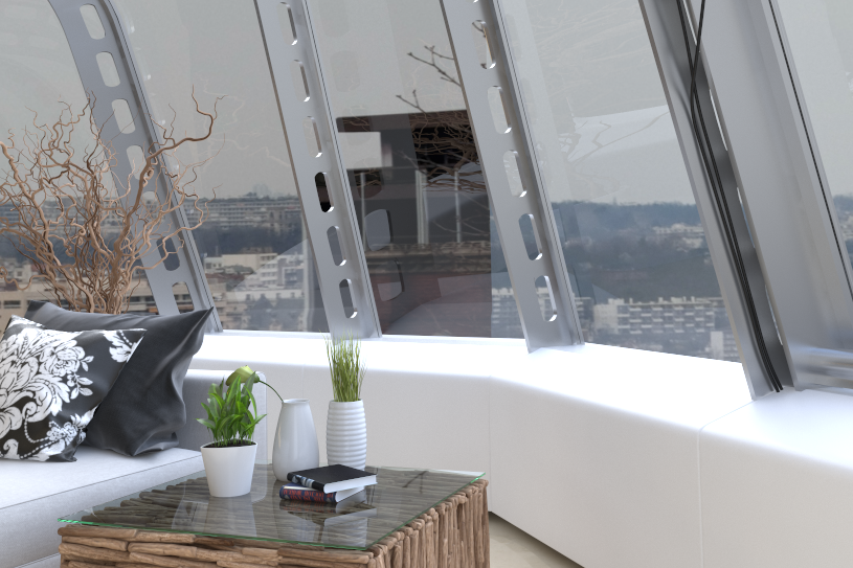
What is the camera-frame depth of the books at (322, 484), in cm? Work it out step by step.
Edges: (279, 490), (376, 479)
True size across the view ≈ 29.3 cm
Size in the image = sqrt((376 - 279)^2 + (490 - 479)^2) = 98 px
Focal length ≈ 930 px
Distance = focal length * true size / size in the image = 930 * 29.3 / 98 = 278.1 cm
